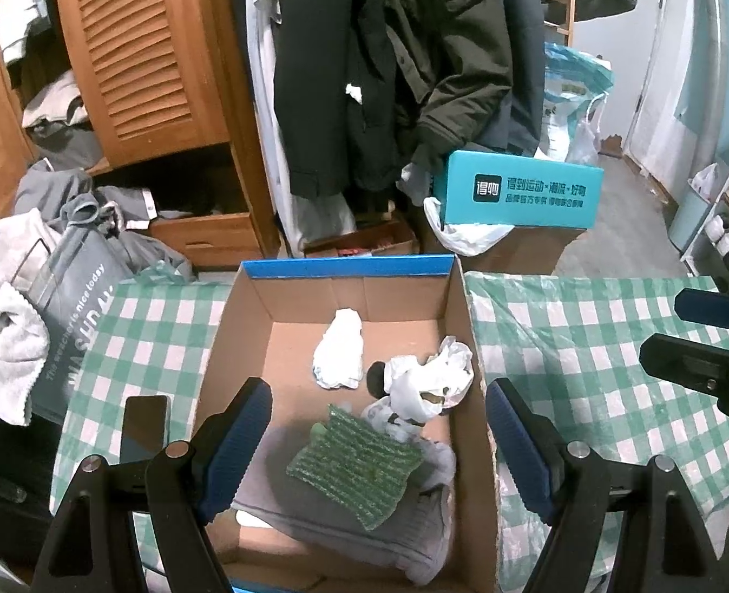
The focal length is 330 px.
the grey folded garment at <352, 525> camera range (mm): 221
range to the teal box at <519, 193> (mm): 535
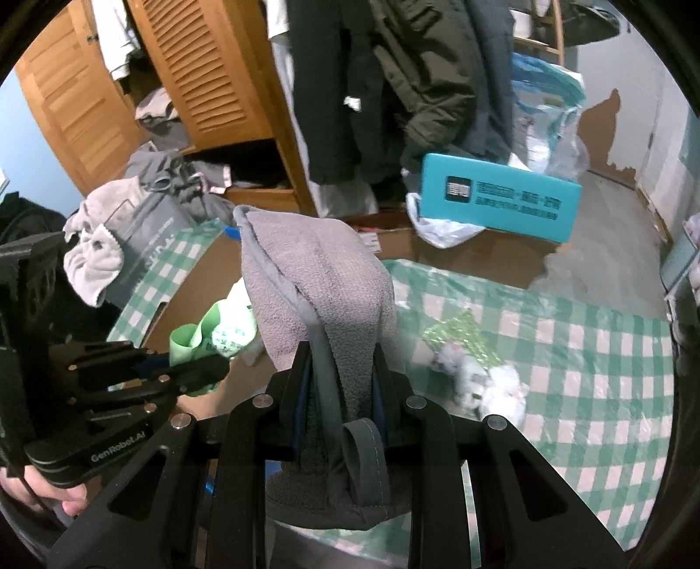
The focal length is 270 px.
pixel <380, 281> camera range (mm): 136
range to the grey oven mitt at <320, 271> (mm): 126
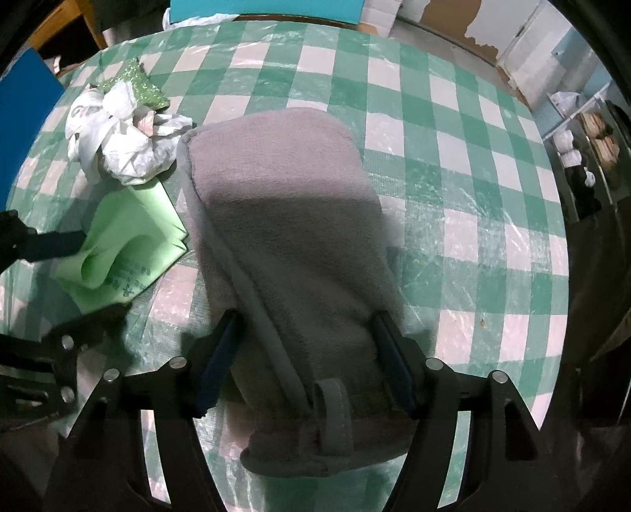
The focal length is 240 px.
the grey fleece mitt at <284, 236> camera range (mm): 114
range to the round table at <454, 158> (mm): 153
